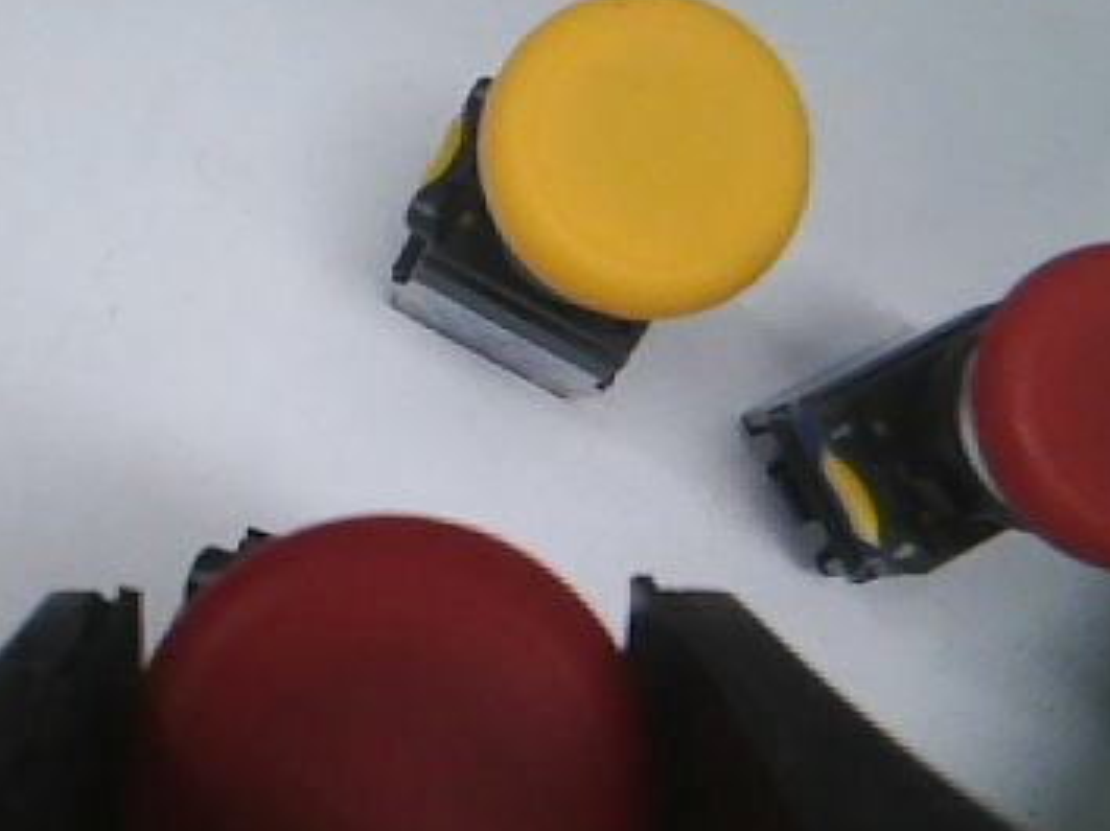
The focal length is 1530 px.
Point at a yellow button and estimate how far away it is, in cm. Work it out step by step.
Position in the image: (644, 127)
Edges: (481, 155), (807, 155)
Span in the image = 807 - 481 = 326 px
Actual span ≈ 3.7 cm
Distance = focal length * actual span / span in the image = 1530 * 3.7 / 326 = 17.4 cm
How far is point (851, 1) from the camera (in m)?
0.261
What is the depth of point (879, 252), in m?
0.255
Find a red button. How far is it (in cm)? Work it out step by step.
Position in the image: (387, 794)
Edges: (130, 801), (647, 801)
Span in the image = 647 - 130 = 517 px
Actual span ≈ 3.6 cm
Distance = focal length * actual span / span in the image = 1530 * 3.6 / 517 = 10.7 cm
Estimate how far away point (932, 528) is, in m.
0.210
